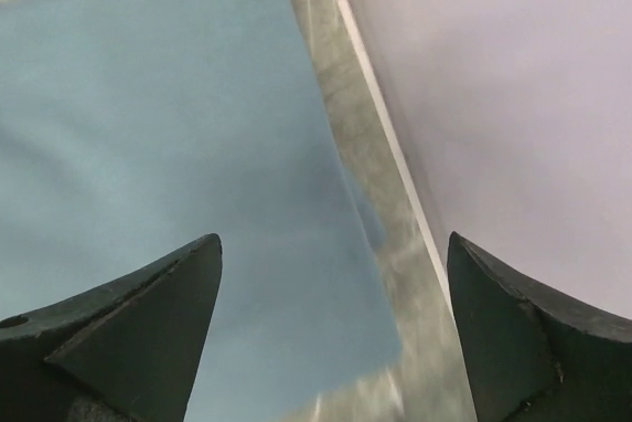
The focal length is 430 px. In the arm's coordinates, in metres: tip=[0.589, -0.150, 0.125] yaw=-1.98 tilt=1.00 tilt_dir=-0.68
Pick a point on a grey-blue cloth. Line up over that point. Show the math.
Grey-blue cloth: at (156, 116)
Where the gripper would land: (270, 236)
Error right in the picture ≈ -0.061 m
Error up in the picture ≈ 0.061 m
Picture right, in the arm's axes = (cos(yaw), sin(yaw)) = (cos(-1.98), sin(-1.98)) = (-0.398, -0.917)
Picture up, in the arm's axes = (-sin(yaw), cos(yaw)) = (0.917, -0.398)
Move = error right × picture right + error up × picture up = -0.061 × (-0.398, -0.917) + 0.061 × (0.917, -0.398) = (0.080, 0.032) m
Goal = tip + move = (0.589, -0.150) + (0.080, 0.032) = (0.669, -0.118) m
Distance to move = √(0.080² + 0.032²) = 0.086 m
Lined up before moving (within 0.02 m)? 0.086 ≥ 0.02, so no
